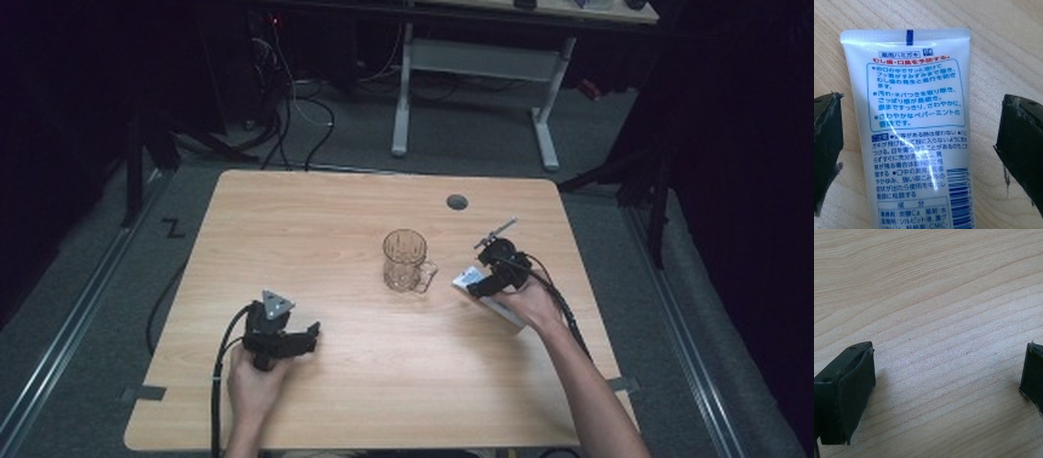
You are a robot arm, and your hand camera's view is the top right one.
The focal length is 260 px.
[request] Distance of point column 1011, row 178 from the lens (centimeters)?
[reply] 13.8 centimeters
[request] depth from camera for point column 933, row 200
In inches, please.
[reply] 3.8 inches
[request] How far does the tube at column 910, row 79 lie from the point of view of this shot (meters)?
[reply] 0.113 meters
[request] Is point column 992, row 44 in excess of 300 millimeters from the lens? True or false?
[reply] False
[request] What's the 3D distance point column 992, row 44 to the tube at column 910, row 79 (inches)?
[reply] 2.1 inches
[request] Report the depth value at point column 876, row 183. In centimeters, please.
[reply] 9.8 centimeters
